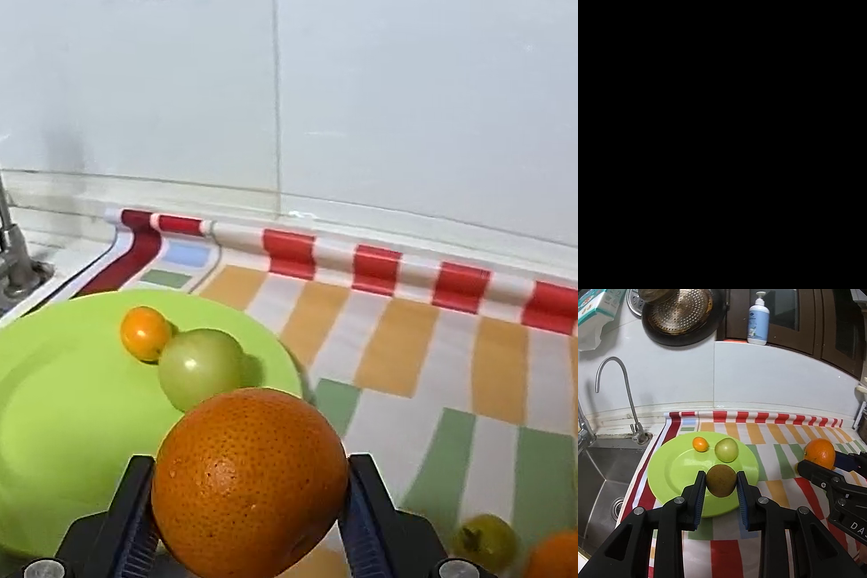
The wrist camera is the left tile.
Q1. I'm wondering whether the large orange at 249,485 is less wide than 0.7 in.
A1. No.

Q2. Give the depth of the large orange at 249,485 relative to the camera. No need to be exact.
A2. 9 cm.

